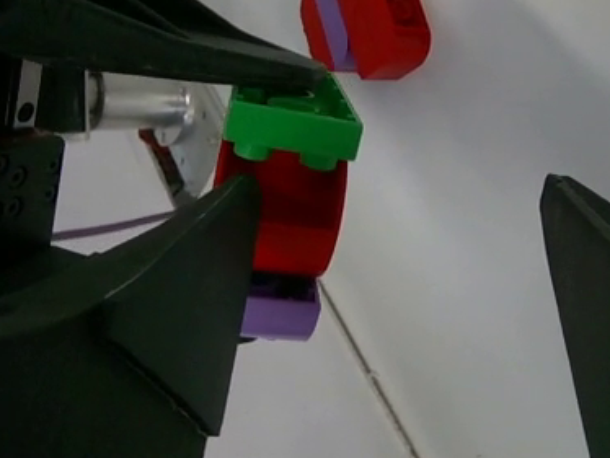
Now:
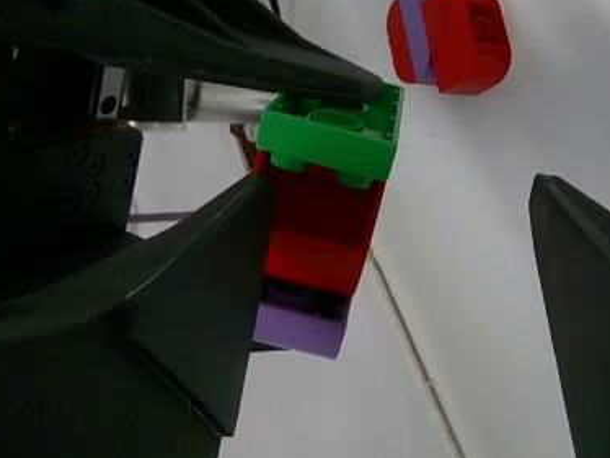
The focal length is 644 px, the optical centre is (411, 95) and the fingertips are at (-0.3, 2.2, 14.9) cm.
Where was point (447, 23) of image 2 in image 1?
[364, 8]
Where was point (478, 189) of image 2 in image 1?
[406, 176]
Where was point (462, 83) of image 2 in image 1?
[383, 68]
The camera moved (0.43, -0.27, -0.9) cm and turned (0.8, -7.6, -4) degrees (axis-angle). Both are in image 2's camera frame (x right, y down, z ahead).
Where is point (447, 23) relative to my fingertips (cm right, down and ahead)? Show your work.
Match in image 1: (364, 8)
Lens distortion: small
Without the rotation = (364, 8) rotated by (-0.8, 7.6, 4) degrees = (455, 17)
Parallax in x = 455 - 447 = 8 px, too small to triangulate
Depth: about 39.2 cm
Right of the camera = (x - centre x) * depth / focal length = (447 - 411) * 39.2 / 644 = 2.2 cm
Down from the camera = (y - centre y) * depth / focal length = (23 - 95) * 39.2 / 644 = -4.4 cm
Offset = (right, down, depth) - fingertips = (2.2, -4.4, 39.2) - (-0.3, 2.2, 14.9) = (2.5, -6.6, 24.3) cm
Between the fingers? no
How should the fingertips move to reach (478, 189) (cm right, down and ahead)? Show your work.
Match in image 1: (406, 176)
Lens distortion: small
Without the rotation = (406, 176) rotated by (-0.8, 7.6, 4) degrees = (486, 188)
Parallax in x = 486 - 478 = 8 px, too small to triangulate
Depth: about 41.0 cm
Right of the camera = (x - centre x) * depth / focal length = (478 - 411) * 41.0 / 644 = 4.3 cm
Down from the camera = (y - centre y) * depth / focal length = (189 - 95) * 41.0 / 644 = 6.0 cm
Offset = (right, down, depth) - fingertips = (4.3, 6.0, 41.0) - (-0.3, 2.2, 14.9) = (4.6, 3.8, 26.1) cm
Between the fingers? no
